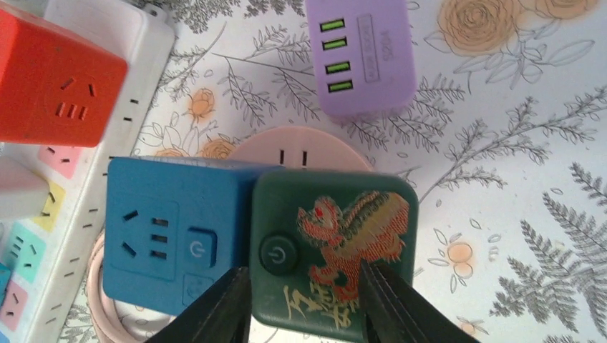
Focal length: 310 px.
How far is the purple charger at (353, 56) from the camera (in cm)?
14.9
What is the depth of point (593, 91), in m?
0.153
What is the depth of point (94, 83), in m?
0.172
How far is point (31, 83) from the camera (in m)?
0.144
